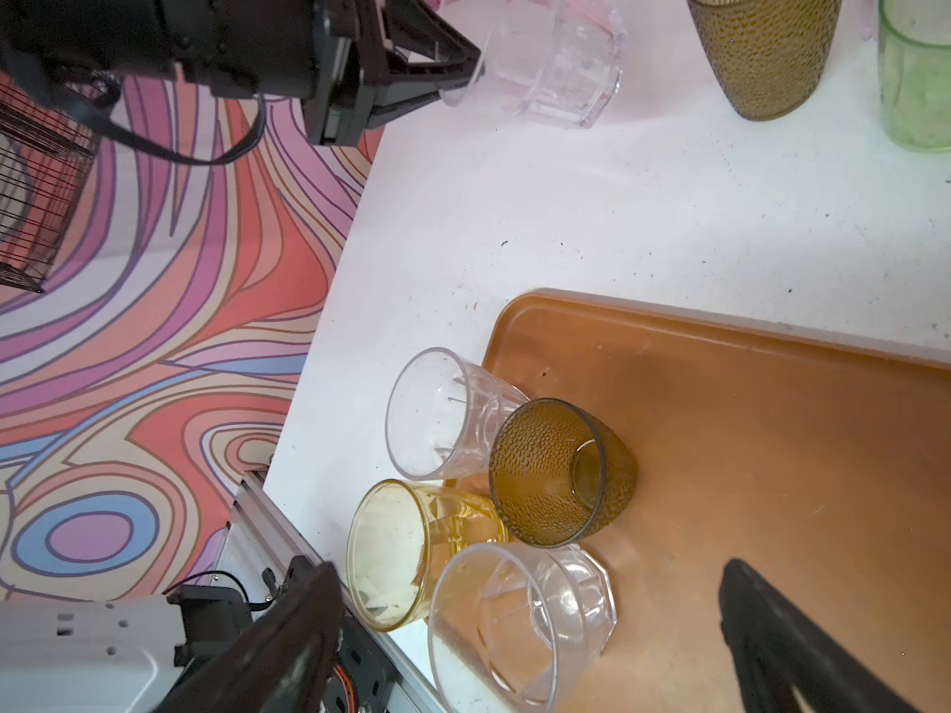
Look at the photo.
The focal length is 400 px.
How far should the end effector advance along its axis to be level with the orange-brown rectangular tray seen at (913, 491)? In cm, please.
7.8 cm
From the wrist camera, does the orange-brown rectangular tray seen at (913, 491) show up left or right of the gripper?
right
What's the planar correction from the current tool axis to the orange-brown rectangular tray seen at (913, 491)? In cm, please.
right 18.6 cm / down 5.1 cm
